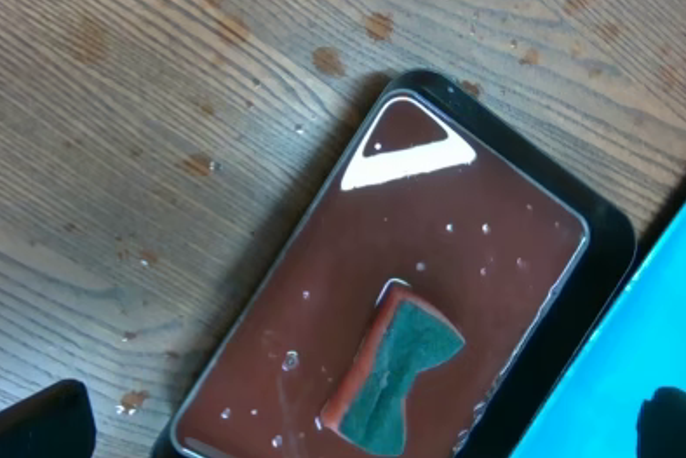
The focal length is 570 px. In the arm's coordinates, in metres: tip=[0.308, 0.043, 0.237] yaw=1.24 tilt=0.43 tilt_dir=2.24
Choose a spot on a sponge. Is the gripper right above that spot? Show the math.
Sponge: at (410, 342)
Going straight down, the gripper lands at: (265, 228)
Error right in the image ≈ 0.085 m
Error up in the image ≈ -0.070 m
Image right, in the arm's axes = (cos(yaw), sin(yaw)) = (cos(1.24), sin(1.24)) = (0.325, 0.946)
Image up, in the arm's axes = (-sin(yaw), cos(yaw)) = (-0.946, 0.325)
Move = error right × image right + error up × image up = 0.085 × (0.325, 0.946) + (-0.070) × (-0.946, 0.325) = (0.094, 0.058) m
New position = tip + move = (0.308, 0.043) + (0.094, 0.058) = (0.402, 0.101) m
Distance to move = √(0.094² + 0.058²) = 0.110 m
Lined up (within 0.02 m)? 0.110 ≥ 0.02, so no
